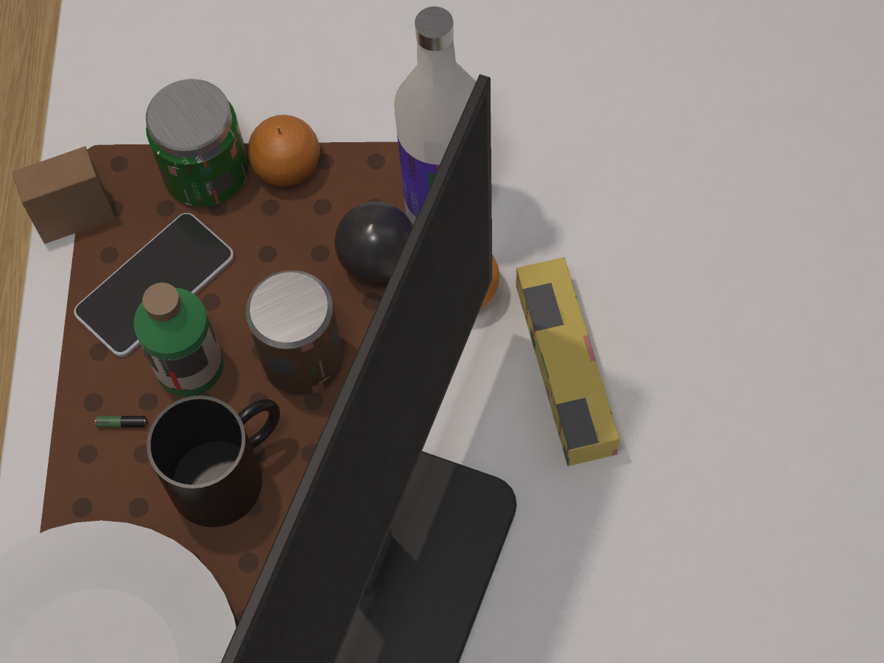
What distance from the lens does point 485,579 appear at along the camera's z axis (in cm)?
136.0

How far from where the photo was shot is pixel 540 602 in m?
1.361

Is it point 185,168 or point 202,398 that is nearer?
point 202,398

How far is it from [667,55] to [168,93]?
1.609ft

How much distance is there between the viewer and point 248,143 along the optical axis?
1.510 m

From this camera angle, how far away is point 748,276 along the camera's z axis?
1.483m

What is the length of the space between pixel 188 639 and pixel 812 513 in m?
0.543

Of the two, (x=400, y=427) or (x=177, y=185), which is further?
(x=177, y=185)

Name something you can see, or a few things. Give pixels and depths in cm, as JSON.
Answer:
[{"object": "bottle", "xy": [178, 340], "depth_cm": 135.9}, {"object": "box", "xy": [63, 194], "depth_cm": 146.3}]

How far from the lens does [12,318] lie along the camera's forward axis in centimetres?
234.3

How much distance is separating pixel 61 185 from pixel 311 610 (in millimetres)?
542

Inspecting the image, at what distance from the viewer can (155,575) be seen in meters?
1.369

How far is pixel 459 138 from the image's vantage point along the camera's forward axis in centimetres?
108.8

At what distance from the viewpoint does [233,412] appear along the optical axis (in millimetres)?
1333

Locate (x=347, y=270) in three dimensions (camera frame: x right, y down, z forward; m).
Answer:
(-0.086, -0.055, 1.461)

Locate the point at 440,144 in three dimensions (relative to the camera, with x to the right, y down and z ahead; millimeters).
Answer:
(-1, -156, 1340)

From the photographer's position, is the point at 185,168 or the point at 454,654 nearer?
the point at 454,654

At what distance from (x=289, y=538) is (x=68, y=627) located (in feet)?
1.516
